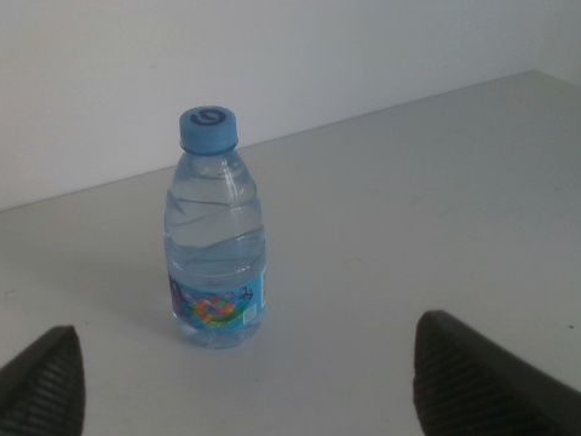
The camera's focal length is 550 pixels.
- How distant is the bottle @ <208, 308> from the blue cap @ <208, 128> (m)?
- 0.117 m
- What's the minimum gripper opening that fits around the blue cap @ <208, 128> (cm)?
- 3.0 cm
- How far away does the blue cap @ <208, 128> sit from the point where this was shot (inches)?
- 11.6 in
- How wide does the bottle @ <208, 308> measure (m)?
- 0.060 m
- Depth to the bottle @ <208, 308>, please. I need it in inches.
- 13.6 in
